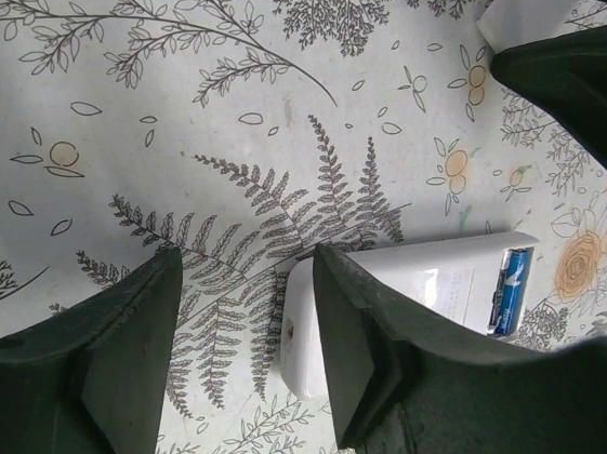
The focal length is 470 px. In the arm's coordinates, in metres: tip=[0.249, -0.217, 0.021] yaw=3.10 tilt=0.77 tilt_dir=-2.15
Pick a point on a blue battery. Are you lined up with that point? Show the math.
Blue battery: pixel (519, 256)
Spot straight below the gripper: (230, 245)
Error right in the image ≈ 0.139 m
Error up in the image ≈ -0.023 m
Image right, in the arm's axes = (cos(yaw), sin(yaw)) = (cos(3.10), sin(3.10)) = (-0.999, 0.042)
Image up, in the arm's axes = (-sin(yaw), cos(yaw)) = (-0.042, -0.999)
Move = error right × image right + error up × image up = 0.139 × (-0.999, 0.042) + (-0.023) × (-0.042, -0.999) = (-0.138, 0.029) m
Target = tip + move = (0.249, -0.217) + (-0.138, 0.029) = (0.111, -0.188) m
Length of the move = √((-0.138)² + 0.029²) = 0.141 m
Lined up (within 0.02 m)? 0.141 ≥ 0.02, so no
